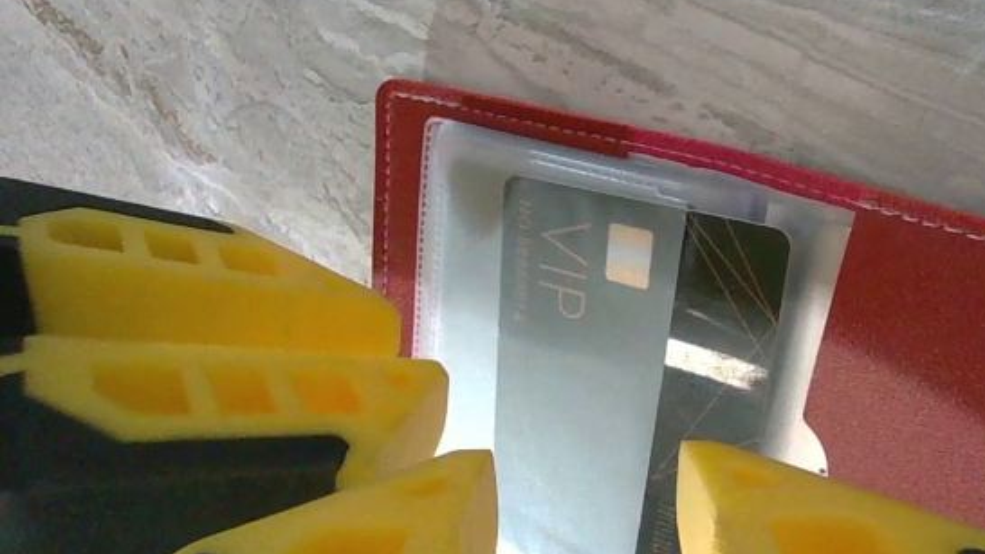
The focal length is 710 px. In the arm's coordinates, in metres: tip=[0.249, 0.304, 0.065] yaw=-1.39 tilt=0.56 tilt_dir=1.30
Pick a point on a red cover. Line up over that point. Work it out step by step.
Red cover: at (984, 390)
Going straight down, the gripper lands at: (697, 364)
Offset right in the image ≈ 0.046 m
Offset up in the image ≈ 0.002 m
Image right, in the arm's axes = (cos(yaw), sin(yaw)) = (cos(-1.39), sin(-1.39)) = (0.180, -0.984)
Image up, in the arm's axes = (-sin(yaw), cos(yaw)) = (0.984, 0.180)
Move = offset right · image right + offset up · image up = 0.046 · (0.180, -0.984) + 0.002 · (0.984, 0.180) = (0.010, -0.045) m
Target = tip + move = (0.249, 0.304) + (0.010, -0.045) = (0.259, 0.259) m
Distance to move = √(0.010² + (-0.045)²) = 0.046 m
Lined up already (within 0.02 m)? 0.046 ≥ 0.02, so no
